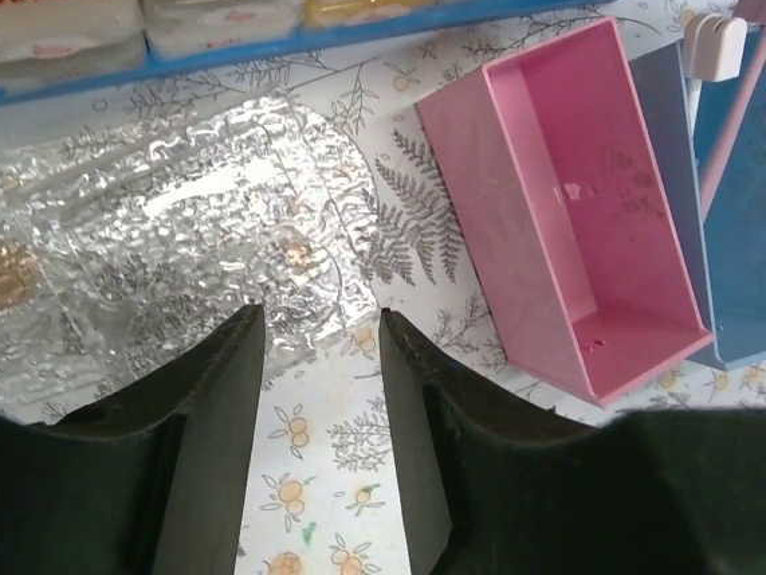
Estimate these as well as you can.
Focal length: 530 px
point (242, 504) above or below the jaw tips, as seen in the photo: Below.
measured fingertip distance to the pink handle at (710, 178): 26.6 cm.
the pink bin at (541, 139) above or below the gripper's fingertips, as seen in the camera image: Above.
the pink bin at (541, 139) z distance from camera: 30.9 cm.
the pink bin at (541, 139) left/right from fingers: 12.7 cm right.
